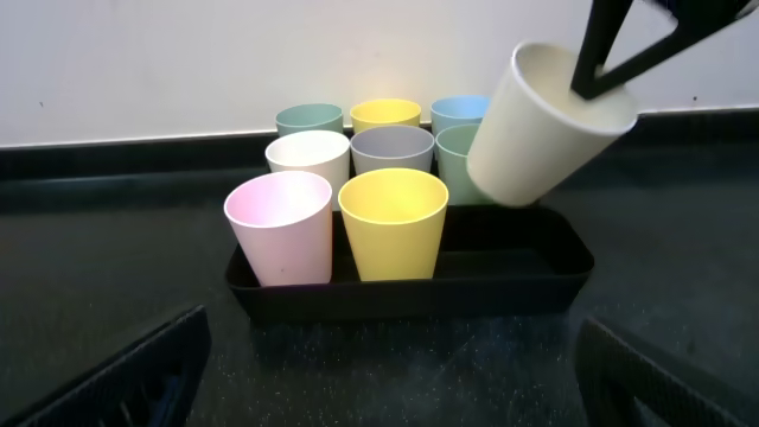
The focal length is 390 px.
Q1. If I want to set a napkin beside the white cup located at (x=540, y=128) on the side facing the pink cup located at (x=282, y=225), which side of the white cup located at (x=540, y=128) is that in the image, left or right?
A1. Left

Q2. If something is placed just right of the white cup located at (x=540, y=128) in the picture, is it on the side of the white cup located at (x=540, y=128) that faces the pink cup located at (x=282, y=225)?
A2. No

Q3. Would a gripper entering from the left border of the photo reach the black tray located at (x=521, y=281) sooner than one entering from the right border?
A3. No

